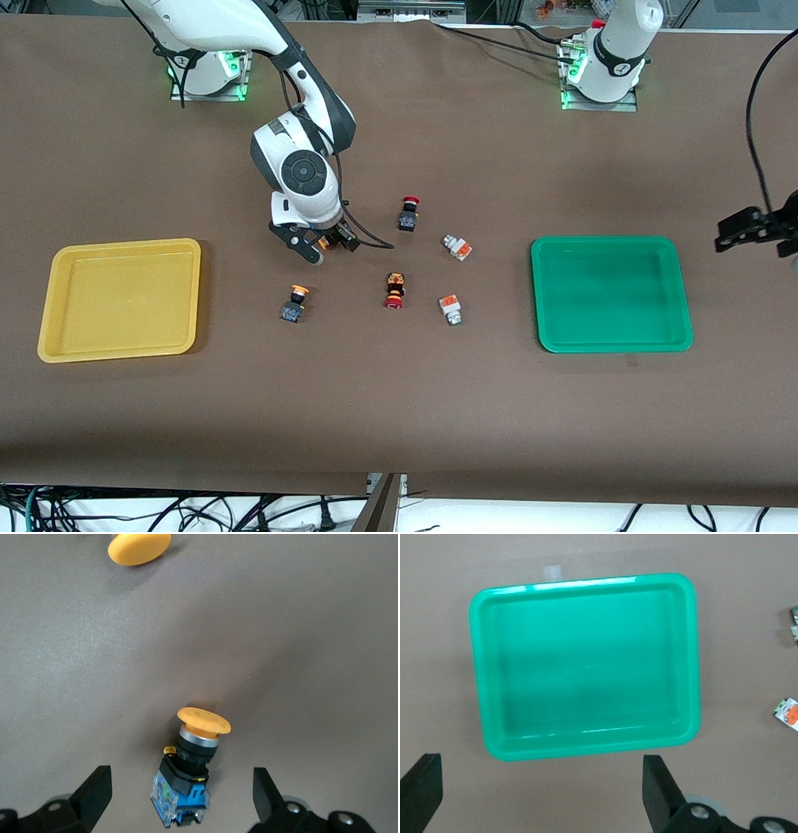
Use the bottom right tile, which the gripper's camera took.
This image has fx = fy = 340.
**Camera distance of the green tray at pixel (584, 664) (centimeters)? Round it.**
53 centimeters

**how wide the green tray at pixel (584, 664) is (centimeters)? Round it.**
33 centimeters

